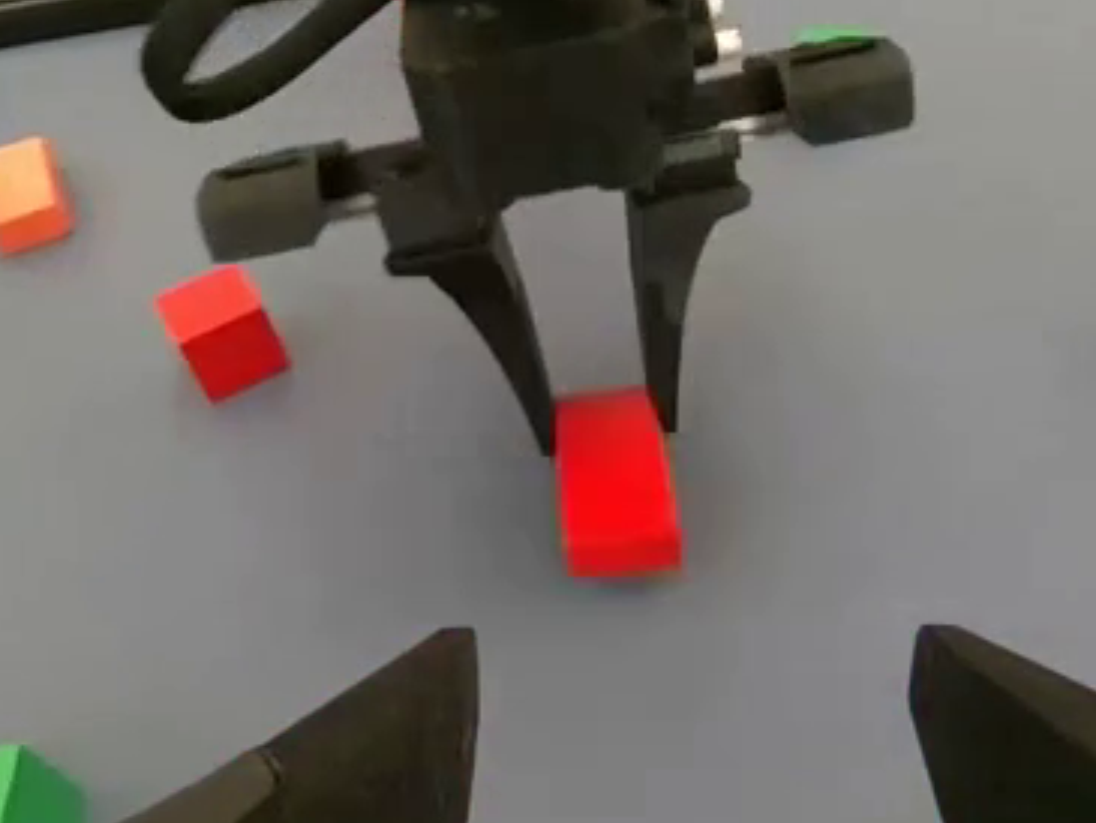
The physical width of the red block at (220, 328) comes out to 2.8 centimeters.
